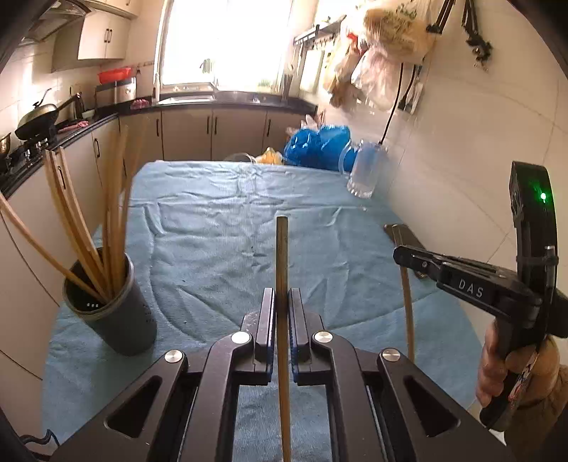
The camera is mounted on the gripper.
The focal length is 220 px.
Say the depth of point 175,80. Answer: 1458 mm.
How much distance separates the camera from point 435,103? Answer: About 444 mm.
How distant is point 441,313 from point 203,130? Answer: About 1570 mm, straight-line.
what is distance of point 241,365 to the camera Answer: The camera is 69 mm from point 241,365.
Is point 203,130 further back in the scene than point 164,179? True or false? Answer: True.
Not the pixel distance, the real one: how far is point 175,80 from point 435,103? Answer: About 2067 mm.
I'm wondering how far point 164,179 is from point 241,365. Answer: roughly 525 mm
